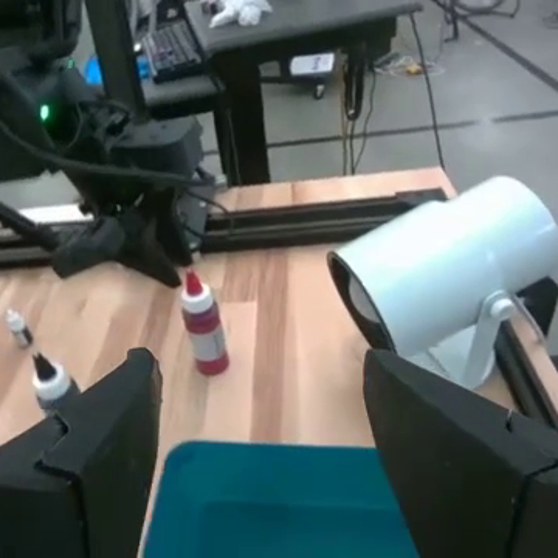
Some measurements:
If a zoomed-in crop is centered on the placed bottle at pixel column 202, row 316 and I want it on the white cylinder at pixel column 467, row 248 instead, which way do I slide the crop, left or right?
Right.
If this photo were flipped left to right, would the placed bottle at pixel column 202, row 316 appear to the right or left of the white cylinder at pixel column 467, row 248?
Right.
